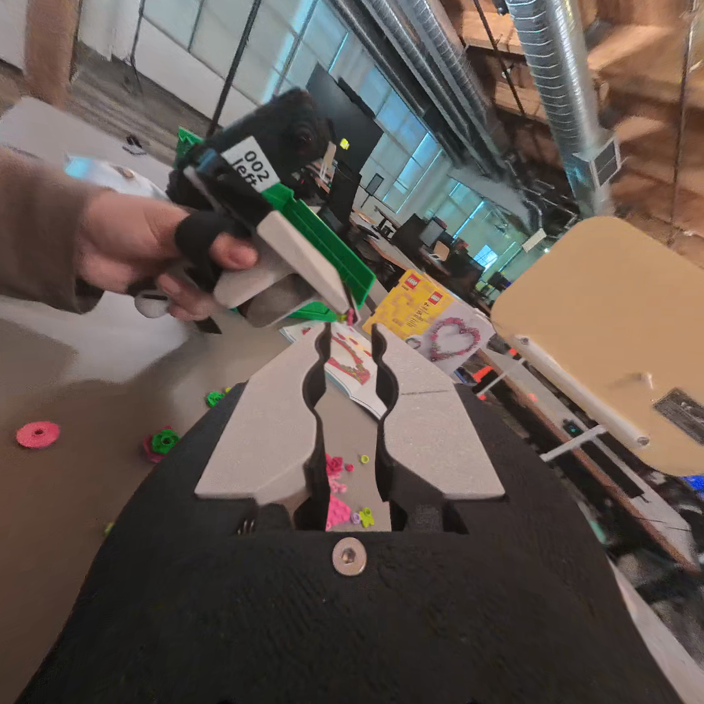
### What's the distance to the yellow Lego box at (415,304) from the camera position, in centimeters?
52.3

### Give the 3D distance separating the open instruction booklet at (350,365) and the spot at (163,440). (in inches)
10.3

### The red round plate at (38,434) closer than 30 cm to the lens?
Yes

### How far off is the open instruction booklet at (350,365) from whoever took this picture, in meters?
0.420

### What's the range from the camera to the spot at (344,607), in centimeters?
4.4

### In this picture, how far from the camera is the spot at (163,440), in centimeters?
18.8

